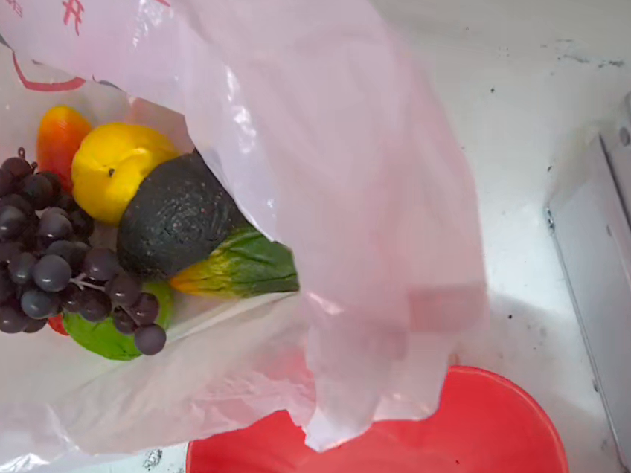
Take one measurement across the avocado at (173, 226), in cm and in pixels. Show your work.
True size ≈ 5.4 cm
Endpoints: (141, 184), (200, 261)
Size in pixels = √((200 - 141)² + (261 - 184)²) = 97 px
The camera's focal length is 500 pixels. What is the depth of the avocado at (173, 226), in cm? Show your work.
Depth = focal length · true size / size in pixels = 500 · 5.4 / 97 = 27.8 cm
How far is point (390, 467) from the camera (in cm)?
31.6
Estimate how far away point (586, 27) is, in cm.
31.0
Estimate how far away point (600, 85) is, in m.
0.30
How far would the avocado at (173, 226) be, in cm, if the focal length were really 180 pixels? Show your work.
Depth = focal length · true size / size in pixels = 180 · 5.4 / 97 = 10.0 cm
